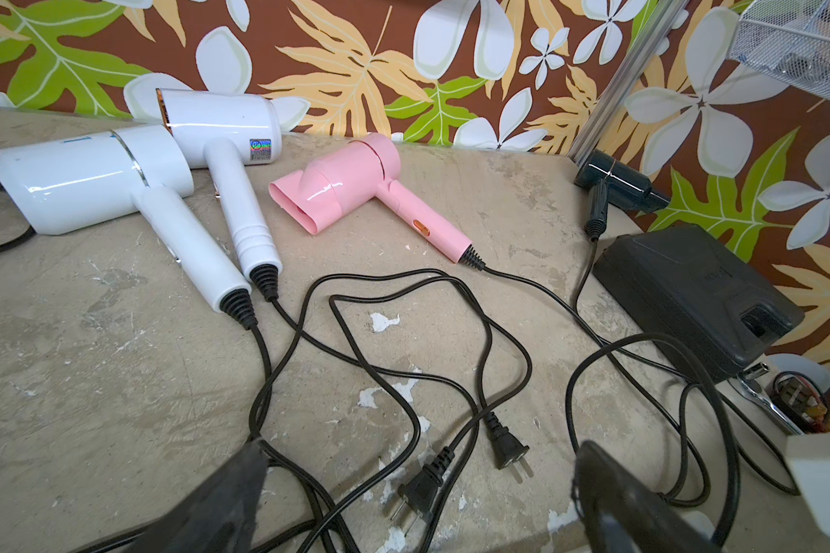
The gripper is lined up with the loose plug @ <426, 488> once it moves 0.002 meters to the right and 0.136 meters down.
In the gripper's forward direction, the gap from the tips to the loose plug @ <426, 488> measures 0.078 meters.
